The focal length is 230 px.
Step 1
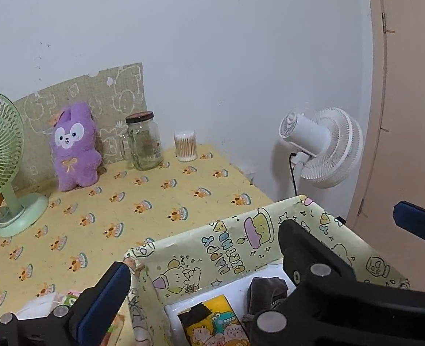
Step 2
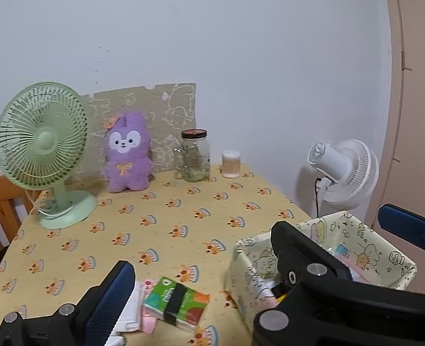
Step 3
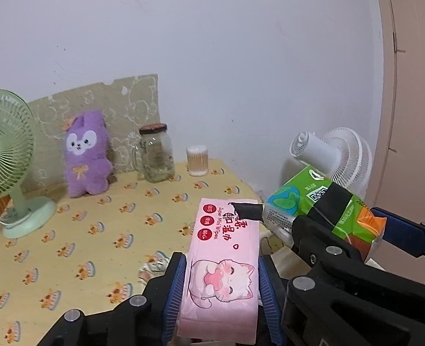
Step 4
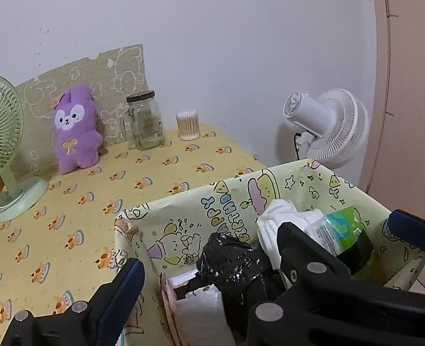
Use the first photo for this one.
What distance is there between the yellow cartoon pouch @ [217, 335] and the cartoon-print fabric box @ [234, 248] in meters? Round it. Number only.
0.09

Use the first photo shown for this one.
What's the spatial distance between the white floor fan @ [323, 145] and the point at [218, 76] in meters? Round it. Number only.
0.39

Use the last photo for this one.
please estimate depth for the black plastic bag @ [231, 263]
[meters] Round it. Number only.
0.15

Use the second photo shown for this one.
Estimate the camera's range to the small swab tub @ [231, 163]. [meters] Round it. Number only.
0.66

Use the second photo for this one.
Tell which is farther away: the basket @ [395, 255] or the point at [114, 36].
point at [114, 36]

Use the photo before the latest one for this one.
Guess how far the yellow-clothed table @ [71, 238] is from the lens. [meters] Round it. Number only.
0.36

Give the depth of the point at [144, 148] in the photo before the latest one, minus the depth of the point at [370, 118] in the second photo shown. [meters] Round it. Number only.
-0.41

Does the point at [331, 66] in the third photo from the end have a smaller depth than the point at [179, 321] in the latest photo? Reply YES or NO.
NO

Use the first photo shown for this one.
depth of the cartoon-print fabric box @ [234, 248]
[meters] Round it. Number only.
0.21

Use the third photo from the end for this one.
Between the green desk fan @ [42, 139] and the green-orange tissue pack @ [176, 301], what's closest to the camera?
green-orange tissue pack

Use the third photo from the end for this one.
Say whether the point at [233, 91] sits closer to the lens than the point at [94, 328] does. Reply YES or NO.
NO

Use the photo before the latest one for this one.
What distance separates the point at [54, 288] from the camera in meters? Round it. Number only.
0.24

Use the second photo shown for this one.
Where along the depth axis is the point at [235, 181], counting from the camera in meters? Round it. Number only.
0.64

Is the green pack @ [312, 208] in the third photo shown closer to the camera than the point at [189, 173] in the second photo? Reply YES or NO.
YES

